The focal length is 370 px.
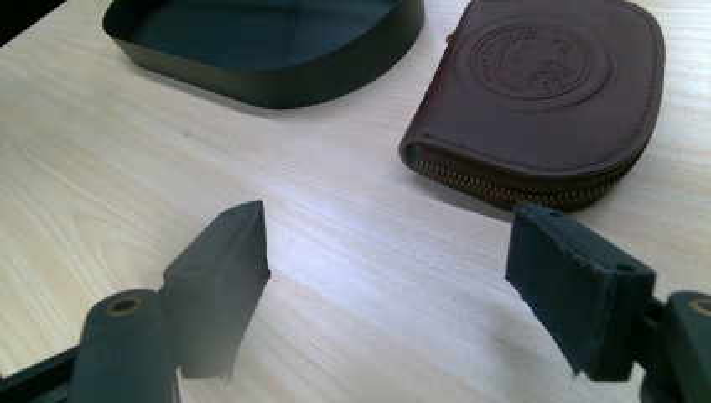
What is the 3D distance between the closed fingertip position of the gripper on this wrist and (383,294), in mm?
45

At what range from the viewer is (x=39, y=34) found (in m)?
0.416

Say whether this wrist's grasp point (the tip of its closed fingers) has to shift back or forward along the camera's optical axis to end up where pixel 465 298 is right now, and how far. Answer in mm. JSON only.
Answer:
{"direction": "forward", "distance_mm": 24}

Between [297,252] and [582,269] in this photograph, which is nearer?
[582,269]

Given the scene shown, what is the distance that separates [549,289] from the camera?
3.15 inches

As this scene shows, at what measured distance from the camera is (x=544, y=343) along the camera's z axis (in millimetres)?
122

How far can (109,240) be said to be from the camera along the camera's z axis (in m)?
0.201

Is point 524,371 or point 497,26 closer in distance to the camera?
point 524,371

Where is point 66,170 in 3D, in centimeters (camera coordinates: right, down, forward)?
(-19.9, -2.1, 25.0)

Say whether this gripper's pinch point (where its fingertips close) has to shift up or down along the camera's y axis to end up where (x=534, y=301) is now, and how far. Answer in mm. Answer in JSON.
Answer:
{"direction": "down", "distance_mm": 17}

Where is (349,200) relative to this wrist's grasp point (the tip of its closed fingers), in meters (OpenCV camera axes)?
(-0.011, -0.007, 0.062)

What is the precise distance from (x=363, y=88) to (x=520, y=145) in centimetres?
11.0

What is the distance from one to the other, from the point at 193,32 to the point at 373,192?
25.0 cm

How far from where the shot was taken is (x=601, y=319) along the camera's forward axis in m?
0.066

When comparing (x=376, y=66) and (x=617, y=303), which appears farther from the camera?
(x=376, y=66)

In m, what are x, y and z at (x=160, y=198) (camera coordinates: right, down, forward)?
(-0.112, -0.001, 0.209)

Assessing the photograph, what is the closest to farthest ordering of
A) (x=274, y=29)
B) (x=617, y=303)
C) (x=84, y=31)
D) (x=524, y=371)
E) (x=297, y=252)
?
(x=617, y=303), (x=524, y=371), (x=297, y=252), (x=274, y=29), (x=84, y=31)

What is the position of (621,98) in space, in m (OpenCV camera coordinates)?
(0.099, -0.038, 0.134)

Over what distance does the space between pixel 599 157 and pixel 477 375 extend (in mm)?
85

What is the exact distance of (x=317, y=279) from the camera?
0.513ft

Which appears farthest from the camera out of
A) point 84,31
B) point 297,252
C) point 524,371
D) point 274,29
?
point 84,31

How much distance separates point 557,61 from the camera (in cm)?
15.0

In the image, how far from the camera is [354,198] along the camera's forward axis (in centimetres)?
17.4

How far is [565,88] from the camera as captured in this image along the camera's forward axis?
0.467 feet

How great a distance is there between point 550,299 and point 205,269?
7.2cm

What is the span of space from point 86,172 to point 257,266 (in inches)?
8.60

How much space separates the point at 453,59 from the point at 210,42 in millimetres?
218
